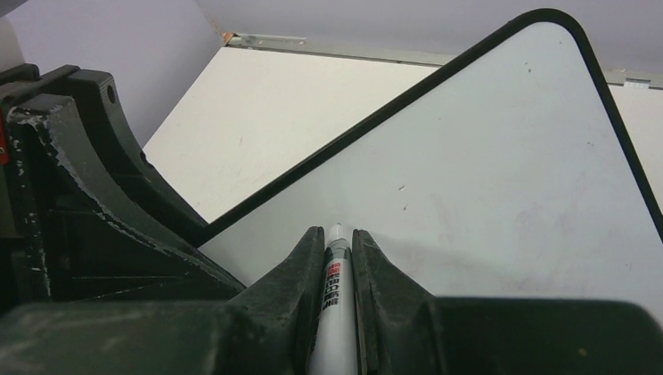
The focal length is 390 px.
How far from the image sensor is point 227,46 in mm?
770

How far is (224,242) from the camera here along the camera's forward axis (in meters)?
0.18

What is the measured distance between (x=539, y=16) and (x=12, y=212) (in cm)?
22.0

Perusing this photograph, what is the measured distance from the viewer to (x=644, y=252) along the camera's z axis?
0.652 feet

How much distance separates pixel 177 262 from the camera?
0.16m

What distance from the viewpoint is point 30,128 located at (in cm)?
11.5

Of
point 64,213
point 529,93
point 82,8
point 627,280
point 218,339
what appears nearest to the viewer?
point 218,339

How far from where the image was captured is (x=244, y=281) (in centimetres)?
18.6

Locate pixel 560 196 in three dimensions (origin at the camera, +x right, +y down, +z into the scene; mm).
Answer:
(116, 4, 190)

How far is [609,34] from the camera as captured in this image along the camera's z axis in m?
0.43

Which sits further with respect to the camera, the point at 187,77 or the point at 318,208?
the point at 187,77

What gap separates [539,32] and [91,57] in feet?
2.15

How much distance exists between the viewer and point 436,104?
17.9 centimetres

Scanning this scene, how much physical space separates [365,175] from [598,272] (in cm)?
13.8

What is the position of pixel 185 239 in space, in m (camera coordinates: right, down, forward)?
(-0.067, 0.024, 0.181)

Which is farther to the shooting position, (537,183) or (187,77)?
(187,77)

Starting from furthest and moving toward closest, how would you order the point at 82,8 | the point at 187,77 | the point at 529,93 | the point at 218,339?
the point at 187,77, the point at 82,8, the point at 529,93, the point at 218,339

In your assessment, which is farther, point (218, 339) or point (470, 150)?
point (470, 150)

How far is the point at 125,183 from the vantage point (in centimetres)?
16.6

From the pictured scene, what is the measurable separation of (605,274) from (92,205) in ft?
0.80

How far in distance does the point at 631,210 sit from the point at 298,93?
493 millimetres

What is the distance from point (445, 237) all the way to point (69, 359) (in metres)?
0.18

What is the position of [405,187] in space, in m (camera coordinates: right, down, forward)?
(0.036, 0.000, 0.186)
